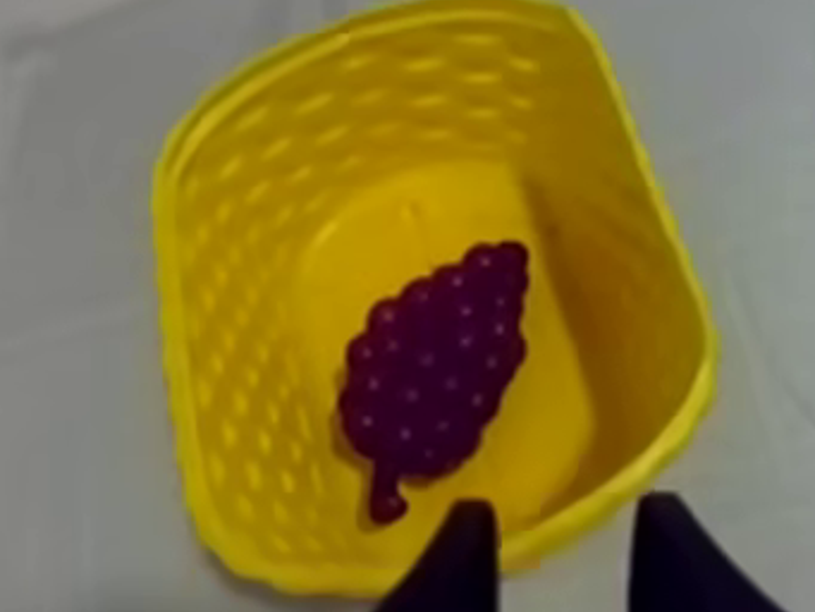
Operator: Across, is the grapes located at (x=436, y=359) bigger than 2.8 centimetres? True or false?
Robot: True
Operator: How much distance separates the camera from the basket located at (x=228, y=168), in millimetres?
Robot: 397 millimetres
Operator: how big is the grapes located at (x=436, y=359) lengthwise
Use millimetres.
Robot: 117 millimetres
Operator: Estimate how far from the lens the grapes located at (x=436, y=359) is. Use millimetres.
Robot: 385 millimetres
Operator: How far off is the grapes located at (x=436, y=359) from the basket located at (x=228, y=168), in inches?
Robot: 5.1 inches
